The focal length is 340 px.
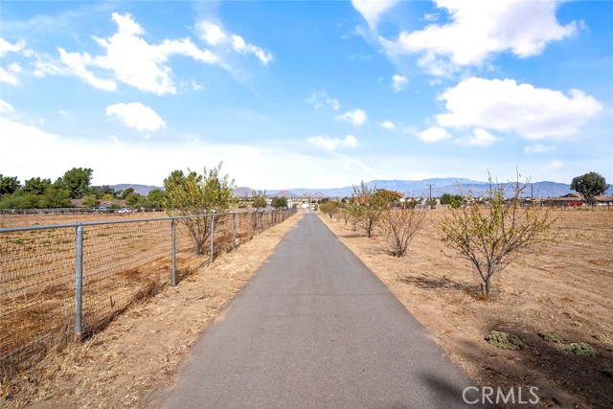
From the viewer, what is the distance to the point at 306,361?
3898 millimetres

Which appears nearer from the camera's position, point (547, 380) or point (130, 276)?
point (547, 380)

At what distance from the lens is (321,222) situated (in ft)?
135

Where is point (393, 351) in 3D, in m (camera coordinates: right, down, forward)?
(1.08, 1.82, 4.21)

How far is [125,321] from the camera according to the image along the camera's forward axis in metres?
5.43

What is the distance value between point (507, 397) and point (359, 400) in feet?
4.74

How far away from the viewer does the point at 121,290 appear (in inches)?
305

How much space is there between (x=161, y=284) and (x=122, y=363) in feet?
13.7

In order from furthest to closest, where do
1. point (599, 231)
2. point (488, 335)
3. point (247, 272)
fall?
point (599, 231) > point (247, 272) > point (488, 335)

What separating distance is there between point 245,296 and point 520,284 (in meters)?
6.79

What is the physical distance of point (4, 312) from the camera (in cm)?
616

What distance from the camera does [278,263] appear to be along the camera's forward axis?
10.8 meters

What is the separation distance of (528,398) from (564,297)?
5.18 metres

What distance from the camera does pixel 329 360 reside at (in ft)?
12.9

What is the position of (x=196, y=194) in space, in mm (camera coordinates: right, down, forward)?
(-4213, -368, 13023)

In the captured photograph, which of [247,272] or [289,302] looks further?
[247,272]

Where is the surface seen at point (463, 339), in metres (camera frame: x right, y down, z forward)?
(2.17, 1.88, 4.71)

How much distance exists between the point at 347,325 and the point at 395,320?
840 mm

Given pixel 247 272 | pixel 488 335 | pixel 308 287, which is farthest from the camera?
pixel 247 272

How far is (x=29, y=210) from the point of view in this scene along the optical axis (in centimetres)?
7069

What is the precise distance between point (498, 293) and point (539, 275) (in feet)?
12.7

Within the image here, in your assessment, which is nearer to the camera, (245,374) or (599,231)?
(245,374)

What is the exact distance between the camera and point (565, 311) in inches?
240
